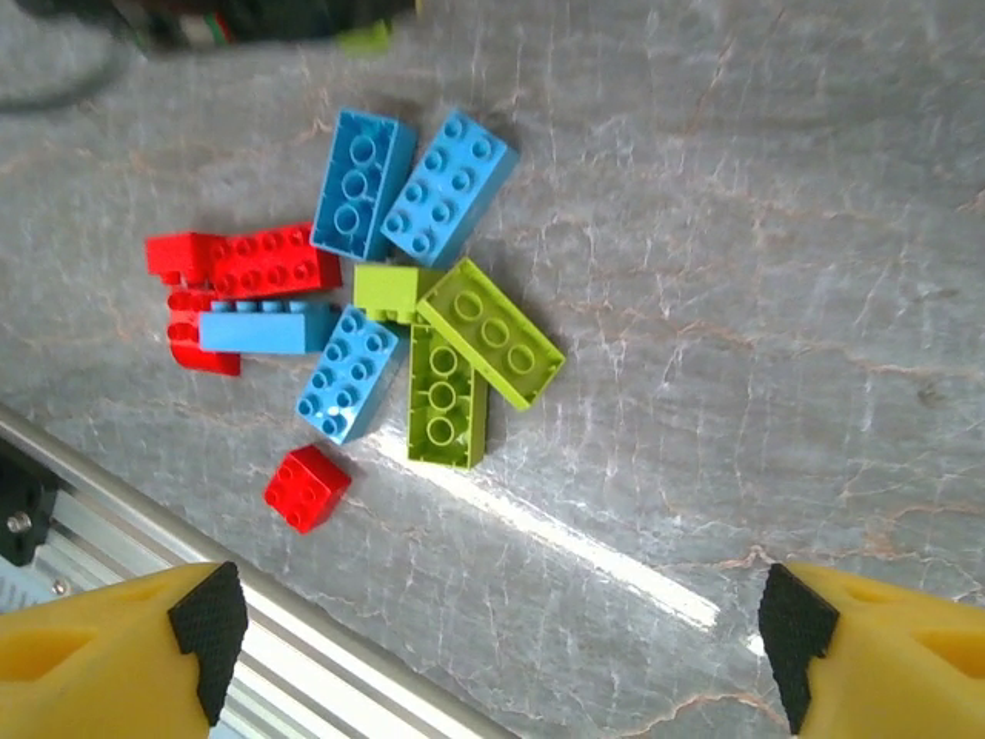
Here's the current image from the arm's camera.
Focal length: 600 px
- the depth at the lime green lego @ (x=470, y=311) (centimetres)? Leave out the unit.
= 25.9
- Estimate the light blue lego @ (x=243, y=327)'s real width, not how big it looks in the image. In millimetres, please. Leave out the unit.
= 25
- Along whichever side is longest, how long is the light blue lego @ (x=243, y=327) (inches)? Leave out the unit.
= 2.7
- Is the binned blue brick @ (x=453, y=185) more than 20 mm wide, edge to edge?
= yes
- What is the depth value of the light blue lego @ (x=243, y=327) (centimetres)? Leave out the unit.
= 29.2
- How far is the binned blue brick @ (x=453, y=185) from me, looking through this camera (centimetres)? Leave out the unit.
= 26.0
